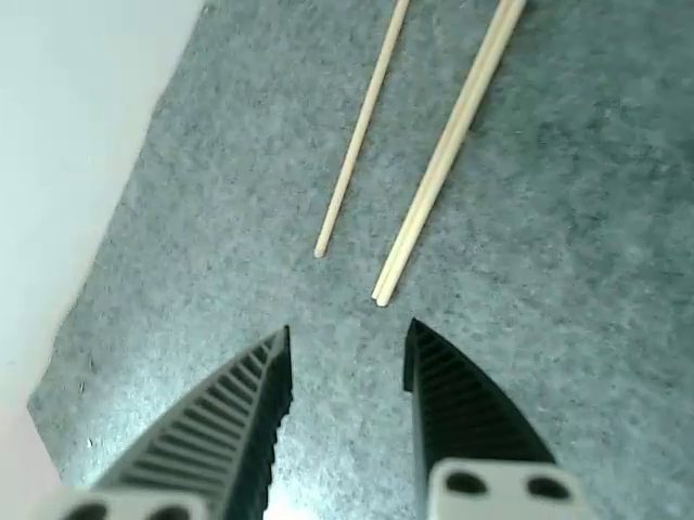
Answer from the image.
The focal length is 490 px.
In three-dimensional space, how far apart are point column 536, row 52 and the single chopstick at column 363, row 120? 3.7 inches
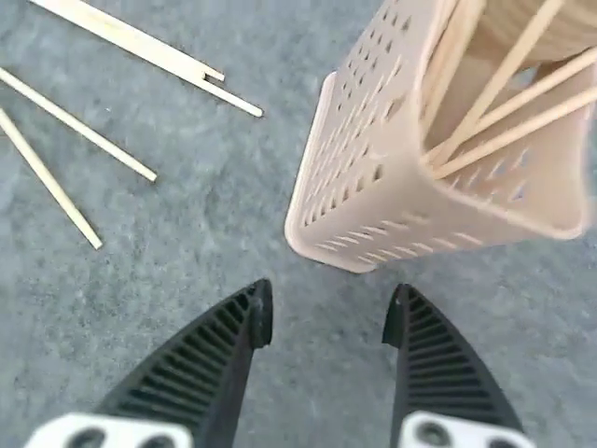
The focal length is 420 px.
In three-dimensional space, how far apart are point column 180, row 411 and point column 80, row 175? 8.2 inches
